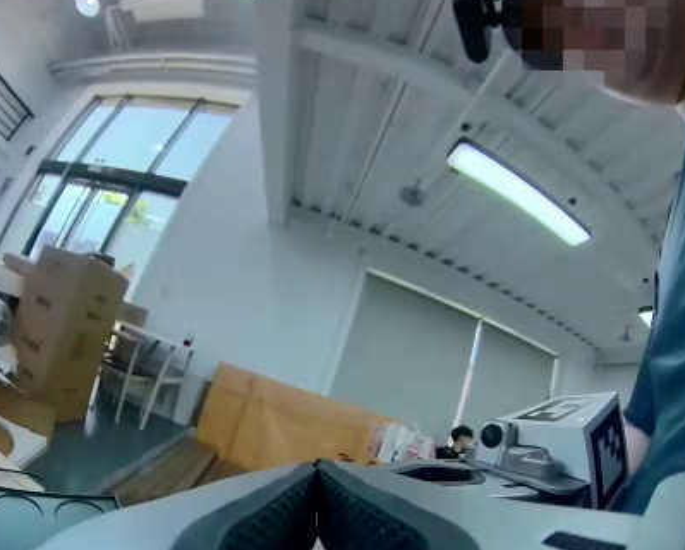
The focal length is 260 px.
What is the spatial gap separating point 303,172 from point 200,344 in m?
1.95

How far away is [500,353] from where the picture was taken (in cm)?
328.7

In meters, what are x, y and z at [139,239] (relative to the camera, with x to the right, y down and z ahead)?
(-2.490, -0.561, 2.729)

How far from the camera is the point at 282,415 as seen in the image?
84.36 inches

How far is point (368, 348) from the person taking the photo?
2819 millimetres

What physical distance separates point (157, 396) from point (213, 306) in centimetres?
103.4

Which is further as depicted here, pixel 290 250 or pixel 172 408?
pixel 290 250

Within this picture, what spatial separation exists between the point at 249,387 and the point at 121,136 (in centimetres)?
441.8

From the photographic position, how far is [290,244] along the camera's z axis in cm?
287.3

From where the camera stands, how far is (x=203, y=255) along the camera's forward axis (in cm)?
255.2

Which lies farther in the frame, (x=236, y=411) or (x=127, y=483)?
(x=236, y=411)

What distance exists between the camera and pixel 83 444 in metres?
0.80

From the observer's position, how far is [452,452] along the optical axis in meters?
2.20

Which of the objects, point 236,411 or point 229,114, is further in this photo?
point 229,114

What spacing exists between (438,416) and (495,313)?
1.53 metres

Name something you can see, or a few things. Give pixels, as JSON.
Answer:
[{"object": "dark container", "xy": [26, 518]}]

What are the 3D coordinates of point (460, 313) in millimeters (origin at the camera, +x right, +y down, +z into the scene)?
(1545, 455, 3288)

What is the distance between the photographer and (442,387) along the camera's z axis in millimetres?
2927
